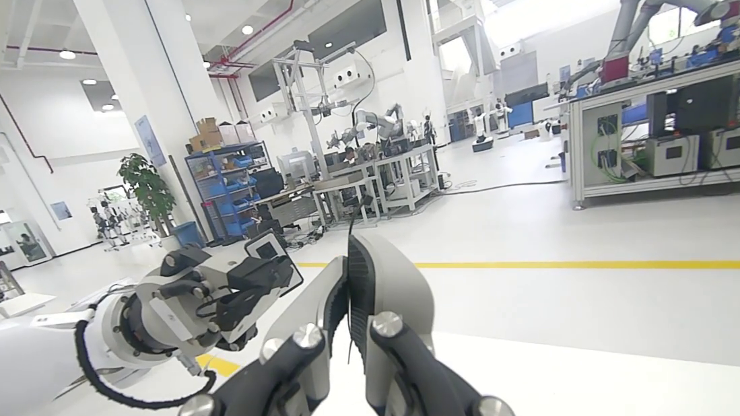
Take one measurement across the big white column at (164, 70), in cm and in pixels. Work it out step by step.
True size ≈ 117.5 cm
Edges: (116, 93), (200, 54)
Size in the image = √((200 − 116)² + (93 − 54)²) = 93 px
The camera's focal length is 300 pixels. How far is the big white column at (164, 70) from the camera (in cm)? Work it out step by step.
Distance = focal length × true size ÷ size in the image = 300 × 117.5 ÷ 93 = 379.0 cm
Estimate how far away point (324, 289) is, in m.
0.11
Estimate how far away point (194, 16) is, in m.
5.31
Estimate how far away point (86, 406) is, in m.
1.94
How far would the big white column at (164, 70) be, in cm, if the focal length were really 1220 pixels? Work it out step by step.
Distance = focal length × true size ÷ size in the image = 1220 × 117.5 ÷ 93 = 1541.4 cm
